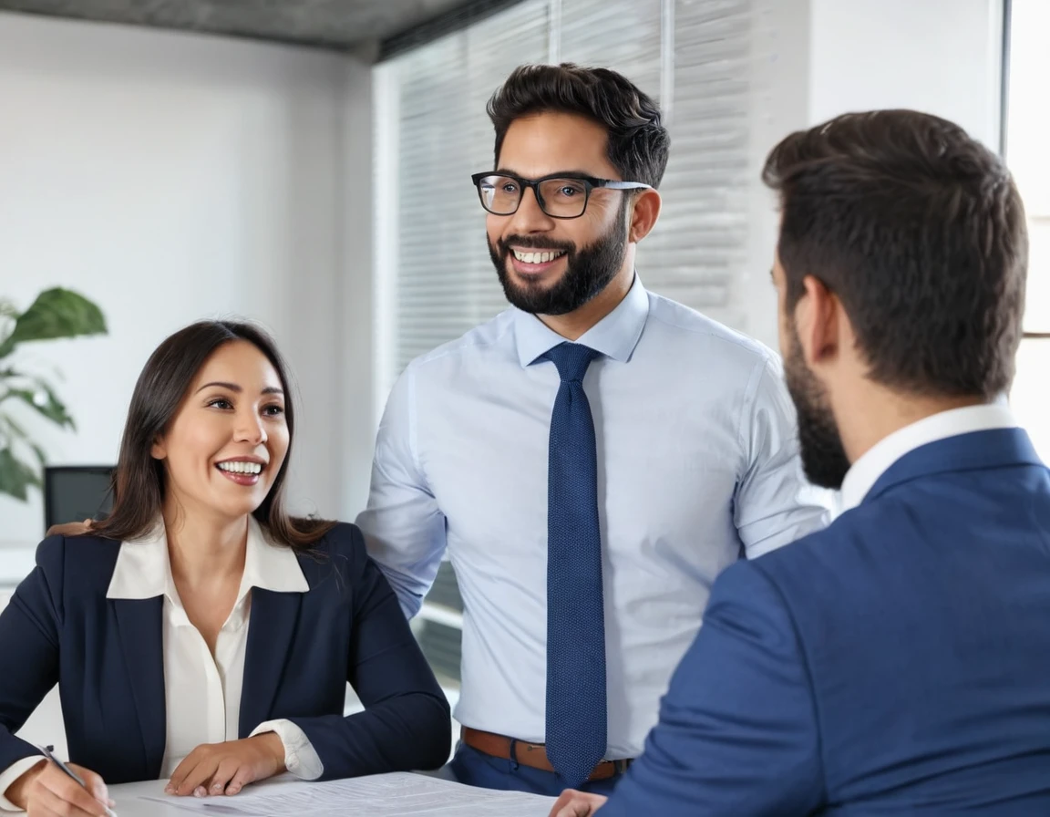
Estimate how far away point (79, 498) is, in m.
3.830
